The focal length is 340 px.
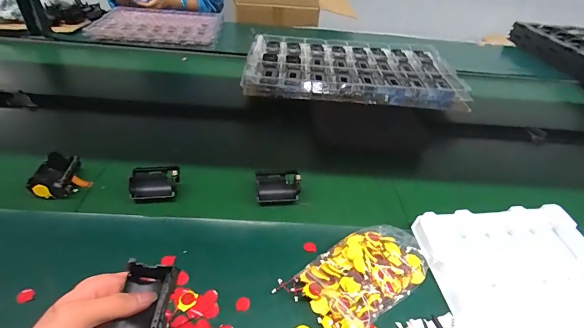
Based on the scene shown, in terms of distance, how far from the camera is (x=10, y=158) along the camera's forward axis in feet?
1.87

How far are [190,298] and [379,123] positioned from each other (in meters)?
0.43

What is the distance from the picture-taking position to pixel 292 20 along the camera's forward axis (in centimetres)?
124.5

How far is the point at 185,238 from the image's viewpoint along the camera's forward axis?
46.6 cm

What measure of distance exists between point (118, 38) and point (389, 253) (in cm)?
99.4

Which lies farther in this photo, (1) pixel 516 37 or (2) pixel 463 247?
(1) pixel 516 37

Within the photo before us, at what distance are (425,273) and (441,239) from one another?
0.228ft

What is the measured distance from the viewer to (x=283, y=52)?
88.4 cm

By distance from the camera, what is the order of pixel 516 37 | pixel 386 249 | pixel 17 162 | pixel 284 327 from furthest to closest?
pixel 516 37, pixel 17 162, pixel 386 249, pixel 284 327

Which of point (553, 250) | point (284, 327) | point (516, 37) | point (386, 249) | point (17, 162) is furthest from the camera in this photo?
point (516, 37)

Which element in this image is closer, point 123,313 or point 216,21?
point 123,313

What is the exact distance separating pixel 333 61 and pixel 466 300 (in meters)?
0.63

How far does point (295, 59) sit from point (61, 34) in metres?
0.72

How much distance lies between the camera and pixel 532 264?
48.1 centimetres

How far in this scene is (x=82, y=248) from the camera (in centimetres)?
44.8

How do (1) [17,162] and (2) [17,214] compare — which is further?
(1) [17,162]

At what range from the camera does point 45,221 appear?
18.31 inches

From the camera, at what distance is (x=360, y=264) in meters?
0.42

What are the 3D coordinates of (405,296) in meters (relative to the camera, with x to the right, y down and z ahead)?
(0.141, 0.165, 0.427)

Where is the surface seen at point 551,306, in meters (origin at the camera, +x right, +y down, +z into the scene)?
(0.327, 0.180, 0.432)

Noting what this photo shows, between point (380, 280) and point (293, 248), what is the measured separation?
119mm

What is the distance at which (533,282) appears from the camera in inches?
18.06

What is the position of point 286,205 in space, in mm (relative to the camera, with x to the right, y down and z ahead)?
(-9, 66, 544)
